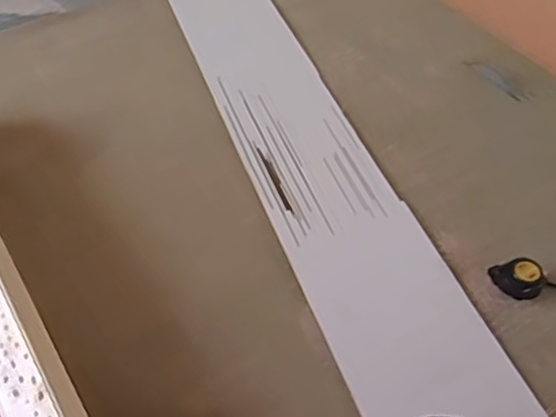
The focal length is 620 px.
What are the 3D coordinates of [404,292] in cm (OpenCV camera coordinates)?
(17.8, 11.8, 85.3)

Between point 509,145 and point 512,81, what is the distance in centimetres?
18.1

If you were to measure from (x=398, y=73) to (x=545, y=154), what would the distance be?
0.324m

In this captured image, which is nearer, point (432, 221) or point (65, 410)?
point (65, 410)

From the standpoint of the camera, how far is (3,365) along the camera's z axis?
752 millimetres

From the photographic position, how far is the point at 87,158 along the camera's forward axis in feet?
3.236

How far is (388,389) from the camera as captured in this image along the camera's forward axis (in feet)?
2.495

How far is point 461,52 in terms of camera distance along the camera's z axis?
1191 mm

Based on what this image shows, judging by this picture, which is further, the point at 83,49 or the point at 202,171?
the point at 83,49

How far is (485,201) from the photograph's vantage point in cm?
96.4

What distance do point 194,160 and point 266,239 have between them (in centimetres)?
20.3

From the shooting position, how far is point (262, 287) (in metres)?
0.867

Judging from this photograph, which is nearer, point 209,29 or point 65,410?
point 65,410

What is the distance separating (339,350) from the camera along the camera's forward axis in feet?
2.623

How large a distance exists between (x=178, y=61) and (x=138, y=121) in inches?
7.68

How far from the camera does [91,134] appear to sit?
3.343 ft

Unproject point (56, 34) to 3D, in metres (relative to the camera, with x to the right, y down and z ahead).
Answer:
(-0.447, -0.352, 1.281)

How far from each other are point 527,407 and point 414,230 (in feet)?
0.999

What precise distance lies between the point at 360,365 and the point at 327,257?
179 mm

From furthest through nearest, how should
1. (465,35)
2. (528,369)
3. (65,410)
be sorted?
(465,35) > (528,369) > (65,410)

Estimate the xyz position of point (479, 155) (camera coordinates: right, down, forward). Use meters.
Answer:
(0.340, -0.089, 1.026)

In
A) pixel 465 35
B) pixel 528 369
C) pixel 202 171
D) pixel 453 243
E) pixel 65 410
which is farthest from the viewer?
pixel 465 35

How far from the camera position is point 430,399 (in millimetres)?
753
